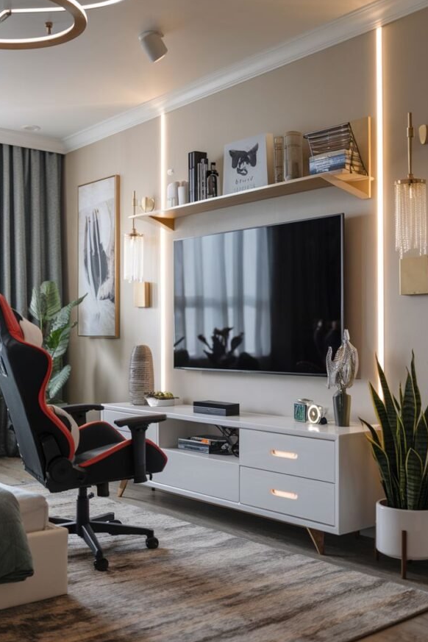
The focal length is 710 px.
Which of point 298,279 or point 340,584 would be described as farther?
point 298,279

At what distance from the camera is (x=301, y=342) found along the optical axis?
3.92 m

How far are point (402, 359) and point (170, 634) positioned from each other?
1783mm

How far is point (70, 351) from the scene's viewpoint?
611 cm

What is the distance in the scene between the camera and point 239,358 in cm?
432

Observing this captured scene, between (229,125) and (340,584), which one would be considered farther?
(229,125)

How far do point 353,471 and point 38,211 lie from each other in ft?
12.8

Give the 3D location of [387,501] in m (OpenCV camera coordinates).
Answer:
(0.78, 0.81, 3.22)

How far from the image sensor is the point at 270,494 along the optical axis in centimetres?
358

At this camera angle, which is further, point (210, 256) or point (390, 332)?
point (210, 256)

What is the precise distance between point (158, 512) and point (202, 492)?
0.31m

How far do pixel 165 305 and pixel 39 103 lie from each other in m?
1.72

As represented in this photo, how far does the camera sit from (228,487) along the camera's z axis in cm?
383

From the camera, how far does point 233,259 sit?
437 centimetres

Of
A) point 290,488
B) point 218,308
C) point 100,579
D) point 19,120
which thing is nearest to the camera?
point 100,579

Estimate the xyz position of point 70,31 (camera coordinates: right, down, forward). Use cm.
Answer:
(-62, -125, 309)

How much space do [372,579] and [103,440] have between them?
147cm

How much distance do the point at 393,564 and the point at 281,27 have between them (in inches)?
110

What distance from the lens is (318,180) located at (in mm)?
3750

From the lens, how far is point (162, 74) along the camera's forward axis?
454cm

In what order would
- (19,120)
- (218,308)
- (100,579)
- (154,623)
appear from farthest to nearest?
(19,120) > (218,308) > (100,579) > (154,623)

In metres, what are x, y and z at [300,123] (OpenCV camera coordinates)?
(0.49, -1.11, 4.07)

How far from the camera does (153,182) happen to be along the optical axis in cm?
519
